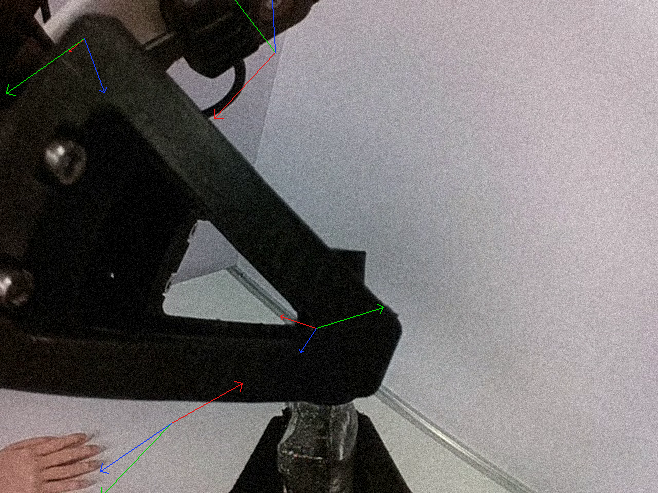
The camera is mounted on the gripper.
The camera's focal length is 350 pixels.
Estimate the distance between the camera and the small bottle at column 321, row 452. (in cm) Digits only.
7.2
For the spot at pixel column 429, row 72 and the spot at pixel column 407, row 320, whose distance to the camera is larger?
spot at pixel column 407, row 320
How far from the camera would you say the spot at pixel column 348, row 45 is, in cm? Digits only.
55.6
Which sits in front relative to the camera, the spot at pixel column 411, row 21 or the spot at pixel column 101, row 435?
spot at pixel column 101, row 435
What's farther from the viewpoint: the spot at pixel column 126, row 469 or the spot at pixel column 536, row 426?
spot at pixel column 536, row 426
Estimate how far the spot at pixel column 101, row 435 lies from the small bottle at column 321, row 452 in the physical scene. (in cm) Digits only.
48.3
